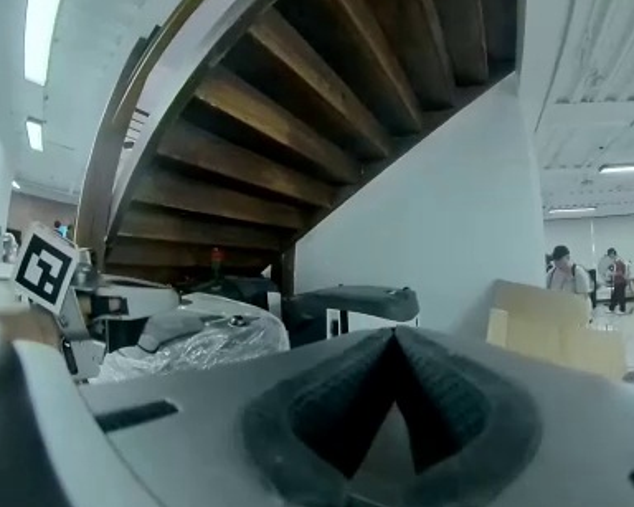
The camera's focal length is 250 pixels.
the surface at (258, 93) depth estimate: 90.1 centimetres.
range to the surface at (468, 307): 130.6 centimetres.
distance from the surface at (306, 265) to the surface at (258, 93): 129.0 centimetres.
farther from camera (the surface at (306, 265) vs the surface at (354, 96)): The surface at (306, 265).
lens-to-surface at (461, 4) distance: 60.4 centimetres.
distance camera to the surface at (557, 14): 41.6 centimetres.
